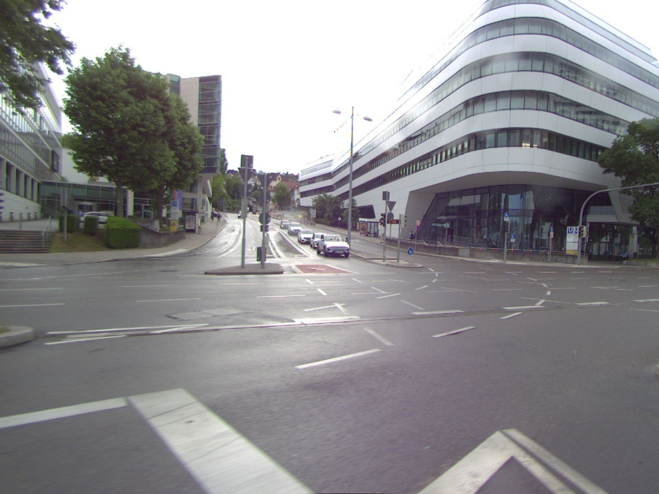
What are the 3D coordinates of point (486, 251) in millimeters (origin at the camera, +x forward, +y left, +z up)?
(35818, -14168, -430)

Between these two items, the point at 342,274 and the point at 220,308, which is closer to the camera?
the point at 220,308

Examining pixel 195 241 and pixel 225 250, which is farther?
pixel 195 241

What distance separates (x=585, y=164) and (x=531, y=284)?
1479 inches

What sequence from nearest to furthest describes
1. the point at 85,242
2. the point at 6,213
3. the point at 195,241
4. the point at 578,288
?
1. the point at 578,288
2. the point at 85,242
3. the point at 195,241
4. the point at 6,213

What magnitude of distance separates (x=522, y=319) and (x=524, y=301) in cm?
309

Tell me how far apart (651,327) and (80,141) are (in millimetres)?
38704

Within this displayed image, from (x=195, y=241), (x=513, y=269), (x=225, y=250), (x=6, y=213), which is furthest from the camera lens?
(x=6, y=213)

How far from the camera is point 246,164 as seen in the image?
64.7 feet

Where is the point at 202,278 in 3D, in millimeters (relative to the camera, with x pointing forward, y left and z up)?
(15850, 4845, -1183)

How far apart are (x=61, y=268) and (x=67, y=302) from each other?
11.0 m

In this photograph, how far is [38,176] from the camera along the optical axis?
219 ft

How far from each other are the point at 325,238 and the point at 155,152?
18408 millimetres

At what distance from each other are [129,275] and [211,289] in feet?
18.5

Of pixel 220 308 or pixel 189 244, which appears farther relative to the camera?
pixel 189 244

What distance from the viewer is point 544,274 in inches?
829

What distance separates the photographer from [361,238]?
55.0m

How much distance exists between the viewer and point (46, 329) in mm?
7582

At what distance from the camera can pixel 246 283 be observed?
14737 mm

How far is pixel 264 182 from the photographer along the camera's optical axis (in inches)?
784

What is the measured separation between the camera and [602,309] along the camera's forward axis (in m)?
10.6

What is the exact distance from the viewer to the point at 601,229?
6227cm

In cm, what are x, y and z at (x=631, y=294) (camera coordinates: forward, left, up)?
(1402, -1093, -164)
